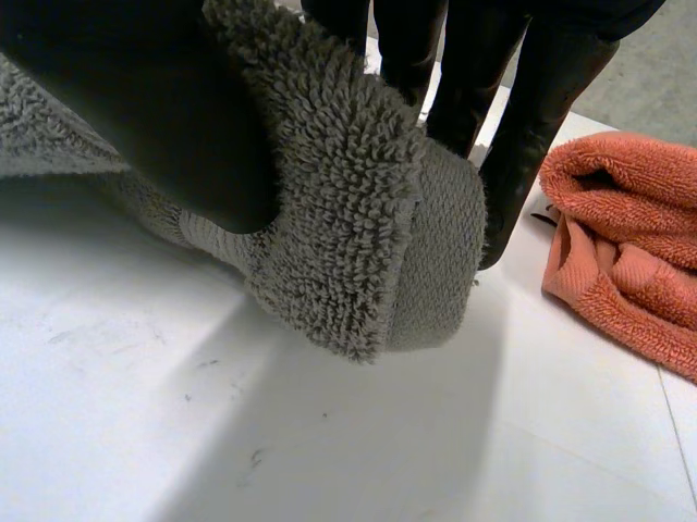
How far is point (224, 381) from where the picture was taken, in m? 0.133 m.
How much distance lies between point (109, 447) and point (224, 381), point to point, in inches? 1.4 in.
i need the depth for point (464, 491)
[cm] 12.6 cm.
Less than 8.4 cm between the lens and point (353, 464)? No.
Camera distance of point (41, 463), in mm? 104 mm.
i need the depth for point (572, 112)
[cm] 56.7 cm.
